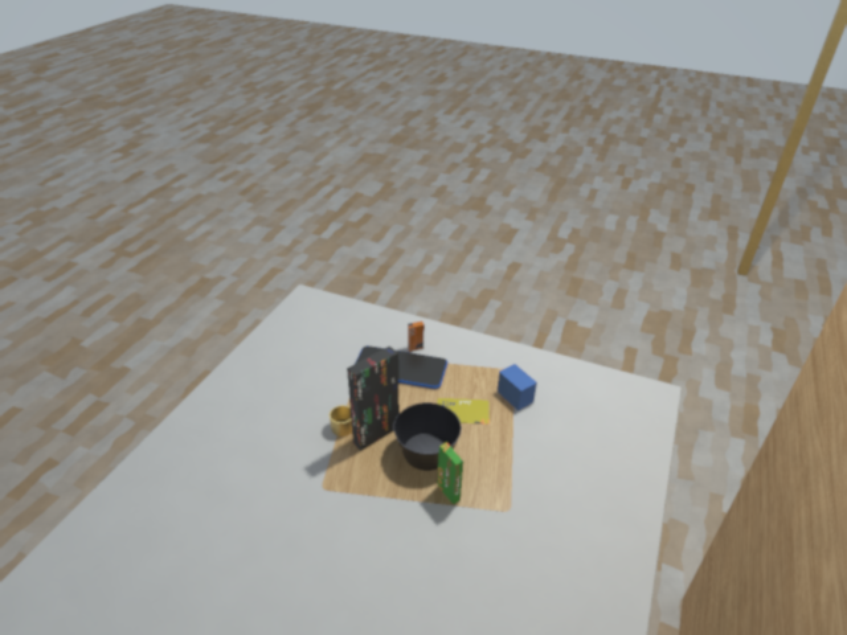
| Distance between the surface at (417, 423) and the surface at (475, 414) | 0.106 metres |
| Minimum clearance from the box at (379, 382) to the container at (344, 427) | 0.018 metres |
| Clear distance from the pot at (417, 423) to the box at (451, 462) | 0.011 metres |
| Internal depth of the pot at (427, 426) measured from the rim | 0.055 metres |
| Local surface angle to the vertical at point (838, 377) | 0 deg |
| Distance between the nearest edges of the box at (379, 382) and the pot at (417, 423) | 0.015 metres |
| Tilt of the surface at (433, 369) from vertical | 90 deg |
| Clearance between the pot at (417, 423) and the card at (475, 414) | 0.028 metres |
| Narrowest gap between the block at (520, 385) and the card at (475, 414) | 0.027 metres |
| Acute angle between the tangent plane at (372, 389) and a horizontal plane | 90 deg |
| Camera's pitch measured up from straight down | 52 deg |
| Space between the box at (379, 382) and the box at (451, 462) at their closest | 0.124 metres |
